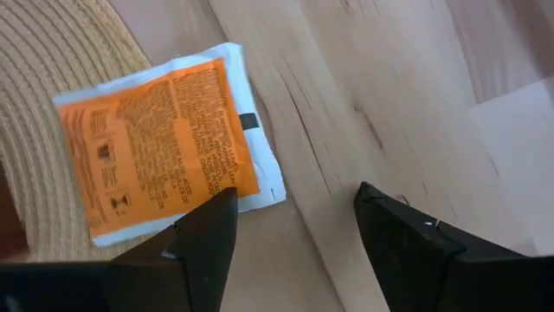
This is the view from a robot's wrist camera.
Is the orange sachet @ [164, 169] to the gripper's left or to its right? left
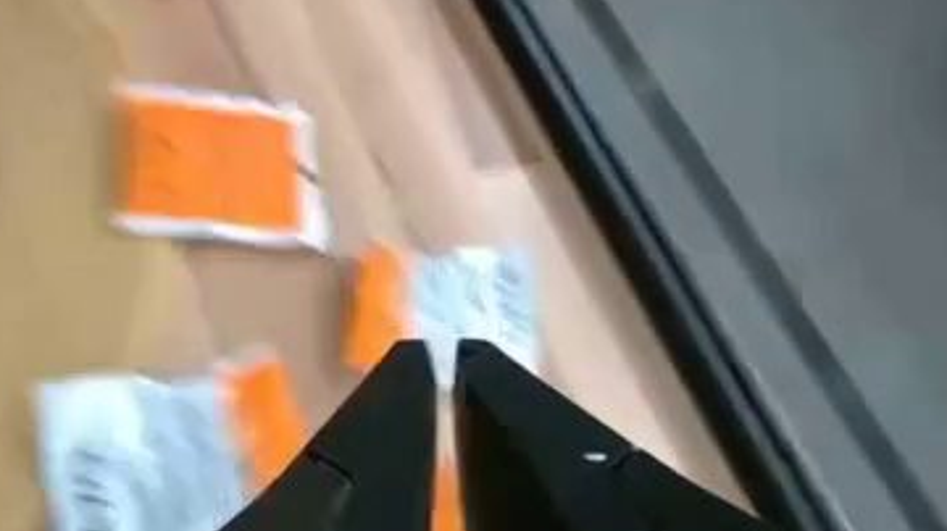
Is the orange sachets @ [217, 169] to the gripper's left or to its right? left
